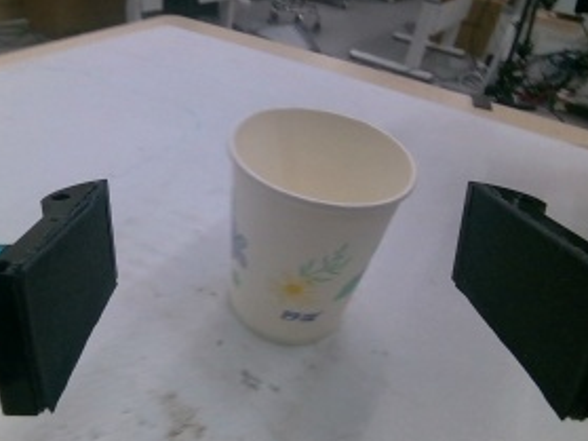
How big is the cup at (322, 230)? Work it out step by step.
Actual size: about 9.7 cm
Edges: (322, 112), (322, 338)
Apparent size = 338 - 112 = 226 px
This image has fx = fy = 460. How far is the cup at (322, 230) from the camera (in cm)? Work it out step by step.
Distance from the camera = focal length * actual size / apparent size = 460 * 9.7 / 226 = 19.7 cm
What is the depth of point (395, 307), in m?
0.221
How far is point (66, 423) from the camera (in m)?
0.158
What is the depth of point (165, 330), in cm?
19.4
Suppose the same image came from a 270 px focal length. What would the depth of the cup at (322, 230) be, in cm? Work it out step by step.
Distance from the camera = focal length * actual size / apparent size = 270 * 9.7 / 226 = 11.6 cm
